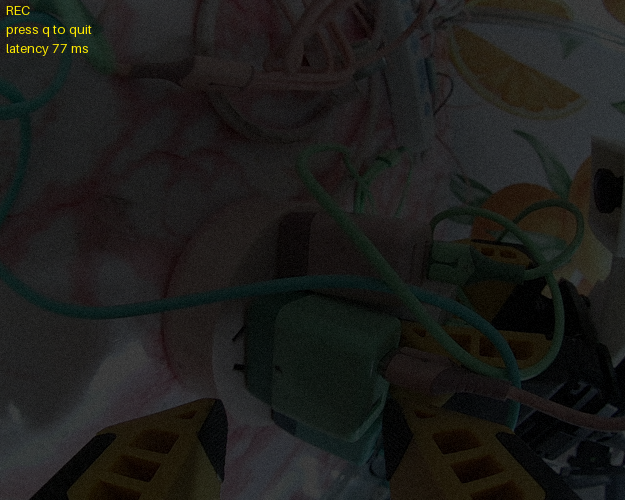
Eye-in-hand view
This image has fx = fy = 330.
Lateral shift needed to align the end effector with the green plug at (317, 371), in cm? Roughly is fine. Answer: right 1 cm
